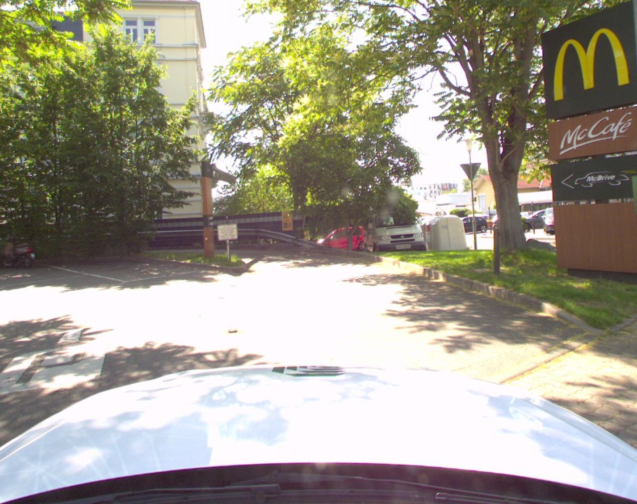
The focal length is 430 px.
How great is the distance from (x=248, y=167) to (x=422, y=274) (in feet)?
48.7

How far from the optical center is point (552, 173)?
306 inches

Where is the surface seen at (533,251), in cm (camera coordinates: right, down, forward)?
(478, -6, 992)

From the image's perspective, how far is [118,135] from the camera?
15.1 m

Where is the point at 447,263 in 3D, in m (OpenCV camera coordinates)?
(2.99, 0.22, 10.32)

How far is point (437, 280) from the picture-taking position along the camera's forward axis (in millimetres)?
9118

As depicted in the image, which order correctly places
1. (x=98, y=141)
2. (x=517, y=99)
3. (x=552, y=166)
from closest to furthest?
(x=552, y=166), (x=517, y=99), (x=98, y=141)

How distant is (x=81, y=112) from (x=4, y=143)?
2802mm

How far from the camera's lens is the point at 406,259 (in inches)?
462

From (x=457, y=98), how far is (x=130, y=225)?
502 inches

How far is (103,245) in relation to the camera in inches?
652

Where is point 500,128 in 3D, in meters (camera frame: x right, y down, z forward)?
(4.43, -3.01, 10.48)

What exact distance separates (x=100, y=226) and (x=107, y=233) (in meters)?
0.67

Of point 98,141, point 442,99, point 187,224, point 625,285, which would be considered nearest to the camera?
point 625,285

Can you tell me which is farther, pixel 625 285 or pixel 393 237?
pixel 393 237

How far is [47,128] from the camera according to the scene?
15.2 meters

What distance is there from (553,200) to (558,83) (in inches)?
78.9

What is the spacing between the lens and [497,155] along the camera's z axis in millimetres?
9538

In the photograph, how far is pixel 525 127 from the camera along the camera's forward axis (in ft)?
30.3

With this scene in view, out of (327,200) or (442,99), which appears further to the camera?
(327,200)

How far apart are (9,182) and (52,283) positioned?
6.19m

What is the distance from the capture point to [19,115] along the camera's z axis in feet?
46.2

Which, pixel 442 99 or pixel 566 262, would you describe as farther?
pixel 442 99
